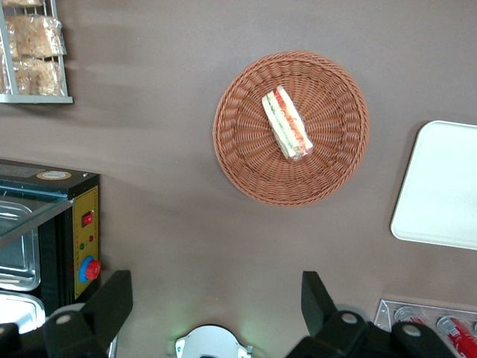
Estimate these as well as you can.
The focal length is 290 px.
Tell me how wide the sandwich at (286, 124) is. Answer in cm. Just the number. 5.8
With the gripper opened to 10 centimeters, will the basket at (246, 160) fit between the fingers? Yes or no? no
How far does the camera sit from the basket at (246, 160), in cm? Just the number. 60.8
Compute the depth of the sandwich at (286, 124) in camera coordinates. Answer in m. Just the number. 0.553
